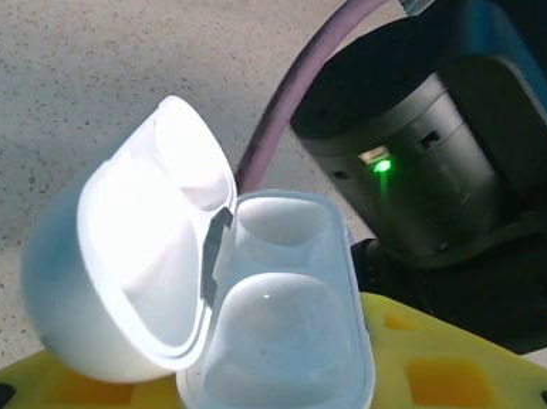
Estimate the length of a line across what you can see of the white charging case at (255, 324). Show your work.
Real span: about 3.9 cm
Opposite edges: (68, 187), (368, 408)
Apparent span = sqrt((368 - 68)^2 + (408 - 187)^2) = 373 px
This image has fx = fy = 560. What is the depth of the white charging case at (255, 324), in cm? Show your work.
Depth = focal length * real span / apparent span = 560 * 3.9 / 373 = 5.9 cm
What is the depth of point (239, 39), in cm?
56.2
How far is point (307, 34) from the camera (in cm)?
65.4
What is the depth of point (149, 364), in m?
0.055
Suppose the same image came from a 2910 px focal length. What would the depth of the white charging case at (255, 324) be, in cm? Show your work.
Depth = focal length * real span / apparent span = 2910 * 3.9 / 373 = 30.4 cm
